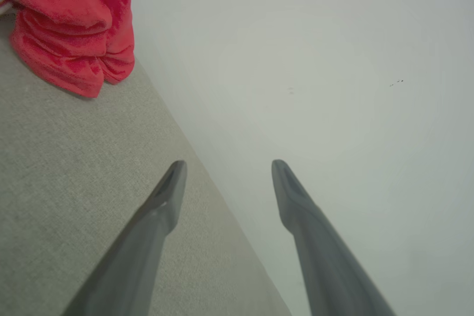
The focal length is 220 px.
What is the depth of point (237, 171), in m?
0.69
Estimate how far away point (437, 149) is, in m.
0.63
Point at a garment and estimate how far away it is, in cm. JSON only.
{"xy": [72, 36], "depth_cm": 19.1}
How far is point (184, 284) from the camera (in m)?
0.25
